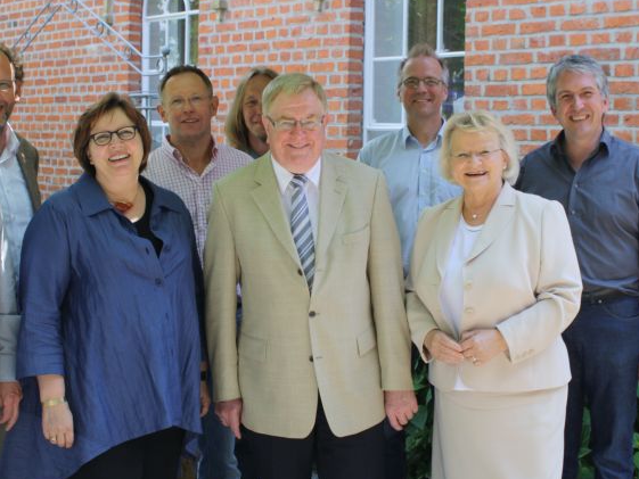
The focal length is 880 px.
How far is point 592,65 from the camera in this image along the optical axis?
359cm

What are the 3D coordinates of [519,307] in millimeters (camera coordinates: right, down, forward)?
(679, 231, 3031)

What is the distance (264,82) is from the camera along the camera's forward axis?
4.38 metres

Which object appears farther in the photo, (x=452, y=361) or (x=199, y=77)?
(x=199, y=77)

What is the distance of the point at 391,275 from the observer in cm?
311

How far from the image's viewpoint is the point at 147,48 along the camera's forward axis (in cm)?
884

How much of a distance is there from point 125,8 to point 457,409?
6642 millimetres

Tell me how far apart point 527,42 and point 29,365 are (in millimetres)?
3854

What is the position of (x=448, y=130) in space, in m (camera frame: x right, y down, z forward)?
(0.46, -0.39, 3.19)

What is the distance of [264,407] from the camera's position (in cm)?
306

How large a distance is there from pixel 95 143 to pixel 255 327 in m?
0.83

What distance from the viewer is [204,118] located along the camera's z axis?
12.8 ft

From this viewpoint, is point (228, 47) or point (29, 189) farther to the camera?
point (228, 47)

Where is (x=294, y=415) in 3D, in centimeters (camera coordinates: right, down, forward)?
(-9, 60, 304)

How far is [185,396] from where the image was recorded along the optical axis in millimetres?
2945

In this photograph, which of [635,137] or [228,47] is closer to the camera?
[635,137]

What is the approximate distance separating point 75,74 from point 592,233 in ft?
22.6

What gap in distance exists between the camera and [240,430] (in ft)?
10.5

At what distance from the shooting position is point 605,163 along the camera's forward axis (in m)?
3.52

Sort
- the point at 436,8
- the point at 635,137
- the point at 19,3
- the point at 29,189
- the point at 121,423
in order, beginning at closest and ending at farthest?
the point at 121,423 < the point at 29,189 < the point at 635,137 < the point at 436,8 < the point at 19,3

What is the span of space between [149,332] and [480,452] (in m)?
1.22

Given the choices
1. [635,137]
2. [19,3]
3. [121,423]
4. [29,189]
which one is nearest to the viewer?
[121,423]

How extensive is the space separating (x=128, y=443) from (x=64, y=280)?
569 mm
